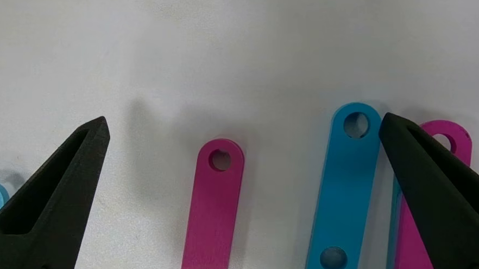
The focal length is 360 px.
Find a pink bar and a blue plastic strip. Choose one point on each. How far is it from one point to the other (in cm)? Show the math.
Pink bar: at (218, 183), depth ≈ 13.8 cm
Blue plastic strip: at (353, 153), depth ≈ 13.1 cm
Gap in the image plane ≈ 5.1 cm
Depth gap = 13.8 - 13.1 = 0.7 cm
Total distance = √(gap in the image plane² + depth gap²) = √(5.1² + 0.7²) = 5.1 cm
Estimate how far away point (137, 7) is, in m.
0.151
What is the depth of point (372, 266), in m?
0.135
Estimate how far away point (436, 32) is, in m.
0.133
